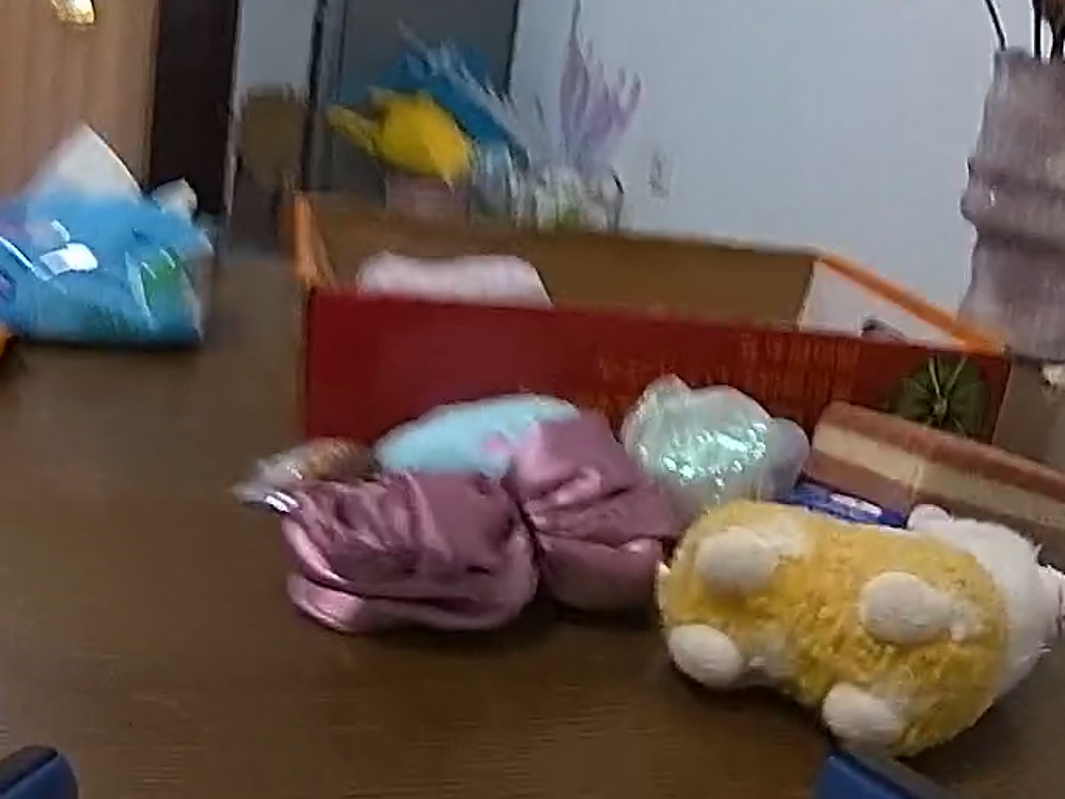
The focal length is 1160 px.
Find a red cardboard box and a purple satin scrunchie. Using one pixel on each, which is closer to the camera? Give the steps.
Red cardboard box: pixel (899, 357), depth ≈ 49.2 cm
Purple satin scrunchie: pixel (458, 553), depth ≈ 32.8 cm
Depths: 32.8 < 49.2
Closer to the camera: purple satin scrunchie
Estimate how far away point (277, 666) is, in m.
0.319
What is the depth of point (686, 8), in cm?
203.9
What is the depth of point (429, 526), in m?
0.327
